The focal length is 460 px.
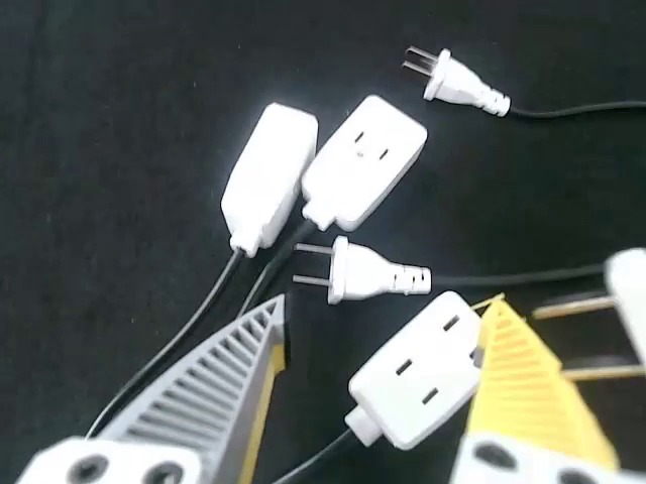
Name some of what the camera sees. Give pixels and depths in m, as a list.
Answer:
- white outlet socket [416, 381]: 0.154 m
- loose plug [365, 273]: 0.173 m

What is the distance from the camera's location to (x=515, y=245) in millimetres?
194

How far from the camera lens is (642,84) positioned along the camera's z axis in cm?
23.3

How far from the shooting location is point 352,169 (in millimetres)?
182

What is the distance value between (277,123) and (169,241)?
0.064 meters

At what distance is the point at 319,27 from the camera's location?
0.233 meters

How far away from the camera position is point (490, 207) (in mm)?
200

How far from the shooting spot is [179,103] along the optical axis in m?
0.210

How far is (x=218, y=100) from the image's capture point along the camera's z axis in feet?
0.695

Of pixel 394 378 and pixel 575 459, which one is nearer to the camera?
pixel 575 459

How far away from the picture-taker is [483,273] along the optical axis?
7.40 inches

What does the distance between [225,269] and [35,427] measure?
0.269ft

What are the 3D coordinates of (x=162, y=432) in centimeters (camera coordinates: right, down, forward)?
(-2.6, 3.5, 8.1)

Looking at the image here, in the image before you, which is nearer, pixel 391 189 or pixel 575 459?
pixel 575 459

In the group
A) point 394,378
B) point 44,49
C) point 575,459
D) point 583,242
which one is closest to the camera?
point 575,459

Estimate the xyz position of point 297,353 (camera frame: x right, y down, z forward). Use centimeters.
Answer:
(-0.6, 4.4, 17.0)

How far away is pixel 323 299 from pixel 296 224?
0.034 metres

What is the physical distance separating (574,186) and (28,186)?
235 mm
